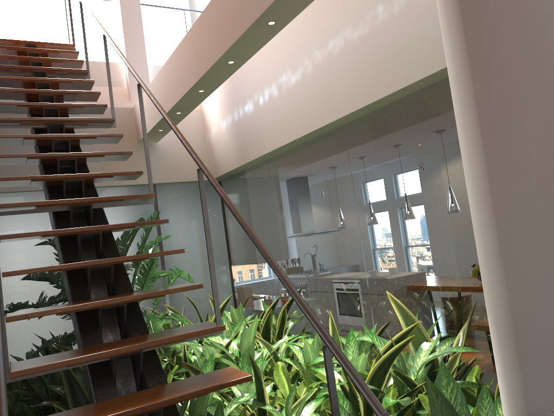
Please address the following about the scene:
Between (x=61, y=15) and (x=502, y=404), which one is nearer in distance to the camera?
(x=502, y=404)

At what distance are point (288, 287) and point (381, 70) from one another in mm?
1881

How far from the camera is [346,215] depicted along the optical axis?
355 centimetres

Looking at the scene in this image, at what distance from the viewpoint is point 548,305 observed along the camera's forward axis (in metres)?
1.30

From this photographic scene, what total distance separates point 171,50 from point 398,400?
20.0ft

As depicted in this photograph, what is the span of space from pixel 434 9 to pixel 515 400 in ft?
6.46

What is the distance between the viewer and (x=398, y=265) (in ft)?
10.2

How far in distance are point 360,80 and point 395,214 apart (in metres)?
0.89

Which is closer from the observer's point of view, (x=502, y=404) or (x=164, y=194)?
(x=502, y=404)

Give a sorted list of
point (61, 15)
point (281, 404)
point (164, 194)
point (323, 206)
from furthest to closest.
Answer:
point (61, 15) > point (164, 194) > point (323, 206) > point (281, 404)

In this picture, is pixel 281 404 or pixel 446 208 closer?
pixel 281 404

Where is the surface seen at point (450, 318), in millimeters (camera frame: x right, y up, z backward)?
(1008, -643, -2789)

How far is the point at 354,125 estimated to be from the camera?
3.39m

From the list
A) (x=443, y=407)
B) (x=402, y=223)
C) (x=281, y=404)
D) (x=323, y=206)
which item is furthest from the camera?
(x=323, y=206)

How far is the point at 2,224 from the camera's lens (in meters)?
4.45

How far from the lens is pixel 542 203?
1311 millimetres

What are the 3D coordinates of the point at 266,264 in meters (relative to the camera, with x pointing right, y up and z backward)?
(-0.10, -0.56, -4.72)

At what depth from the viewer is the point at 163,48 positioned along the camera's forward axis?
6810mm

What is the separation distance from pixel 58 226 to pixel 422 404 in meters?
1.95

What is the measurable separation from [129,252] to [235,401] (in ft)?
10.0

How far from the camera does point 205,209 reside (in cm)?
207

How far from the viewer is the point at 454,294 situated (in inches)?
108

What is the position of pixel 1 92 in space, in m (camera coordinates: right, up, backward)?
(-2.00, 0.83, -3.48)
